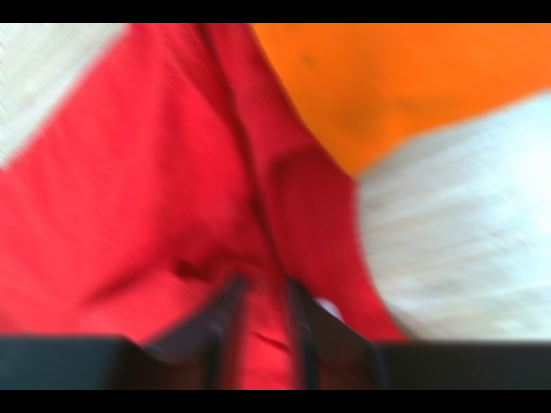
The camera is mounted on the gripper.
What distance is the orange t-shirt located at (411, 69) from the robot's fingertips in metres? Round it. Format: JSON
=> {"result_m": 0.09}
